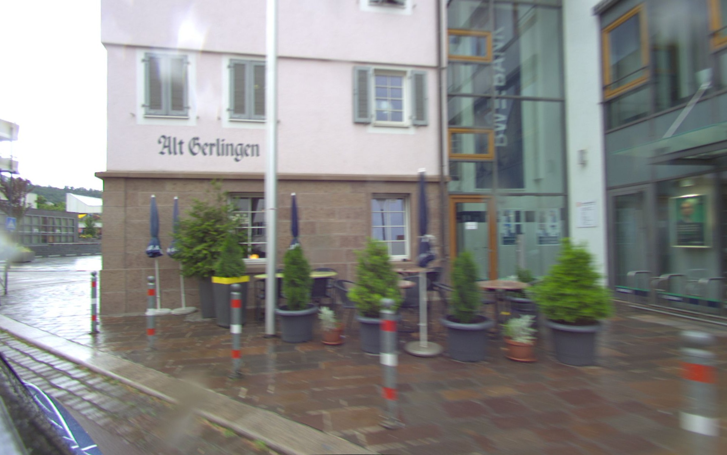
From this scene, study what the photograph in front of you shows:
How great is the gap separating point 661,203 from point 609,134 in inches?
77.6

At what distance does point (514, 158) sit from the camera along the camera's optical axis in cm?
1040

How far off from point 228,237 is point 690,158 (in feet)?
23.5

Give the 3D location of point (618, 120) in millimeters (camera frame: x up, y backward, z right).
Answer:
(2221, -8197, 5646)

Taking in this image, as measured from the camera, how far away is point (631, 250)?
7868 millimetres

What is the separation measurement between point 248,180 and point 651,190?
769 centimetres

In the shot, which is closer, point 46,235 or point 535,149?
point 535,149

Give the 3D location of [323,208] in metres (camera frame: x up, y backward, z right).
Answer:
(0.35, -7.83, -0.72)

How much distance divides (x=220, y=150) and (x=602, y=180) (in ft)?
26.5

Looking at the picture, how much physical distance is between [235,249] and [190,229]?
1239 millimetres

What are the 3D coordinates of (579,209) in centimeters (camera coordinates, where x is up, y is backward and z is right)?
(38, -881, 517)

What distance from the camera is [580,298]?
8.81 metres

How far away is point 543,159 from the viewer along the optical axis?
10.2m

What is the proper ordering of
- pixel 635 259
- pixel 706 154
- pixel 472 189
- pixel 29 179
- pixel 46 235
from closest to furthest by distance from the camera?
pixel 706 154 → pixel 635 259 → pixel 472 189 → pixel 29 179 → pixel 46 235

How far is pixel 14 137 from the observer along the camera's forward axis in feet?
141

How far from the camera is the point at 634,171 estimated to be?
7421 millimetres

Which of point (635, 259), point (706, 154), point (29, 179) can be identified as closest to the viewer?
point (706, 154)

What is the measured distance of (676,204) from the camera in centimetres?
691

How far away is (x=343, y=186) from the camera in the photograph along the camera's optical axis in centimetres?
791

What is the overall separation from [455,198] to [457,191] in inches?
6.4

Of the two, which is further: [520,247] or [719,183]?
[520,247]

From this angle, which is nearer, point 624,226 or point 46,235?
point 624,226

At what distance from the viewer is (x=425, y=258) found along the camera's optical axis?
427 cm
